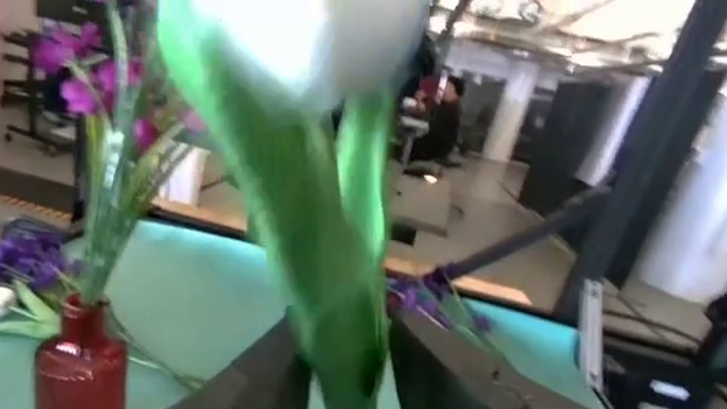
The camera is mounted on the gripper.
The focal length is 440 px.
<question>What distance lies between the white tulip at (319, 49) and the tips of the gripper?
A) 116 millimeters
B) 65 millimeters</question>
<answer>B) 65 millimeters</answer>
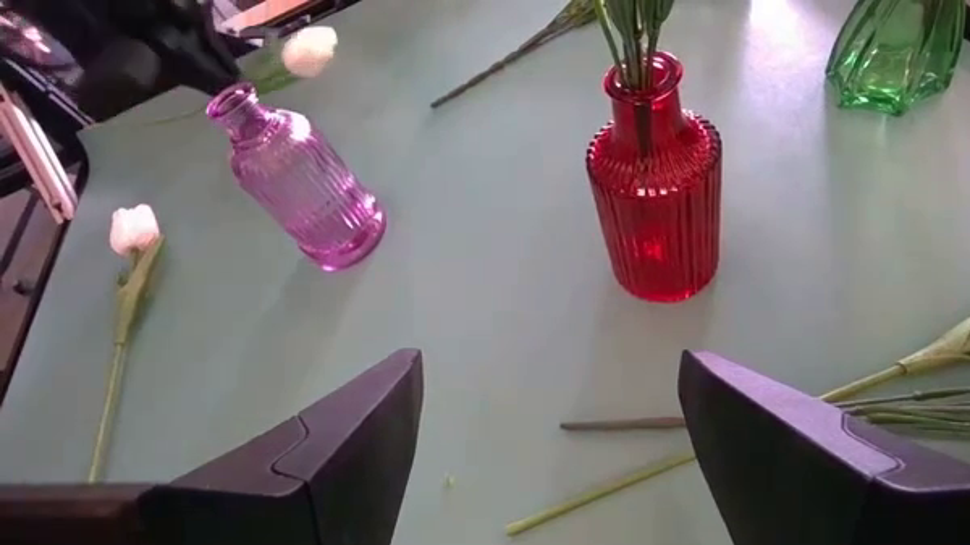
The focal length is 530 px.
<question>What distance lies between the flower stem at (99, 461) and the tips of the gripper?
A) 190 millimeters
B) 392 millimeters</question>
<answer>B) 392 millimeters</answer>
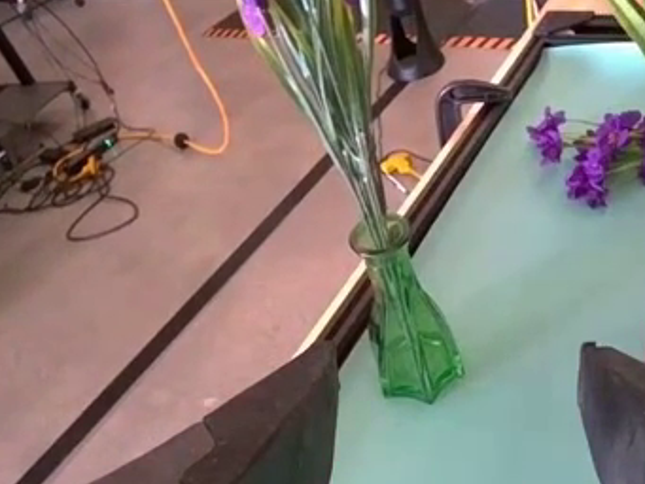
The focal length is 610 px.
<question>What distance lies between the green vase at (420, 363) and the tips of the gripper?
A) 1063 millimeters
B) 289 millimeters
C) 554 millimeters
D) 151 millimeters</question>
<answer>B) 289 millimeters</answer>
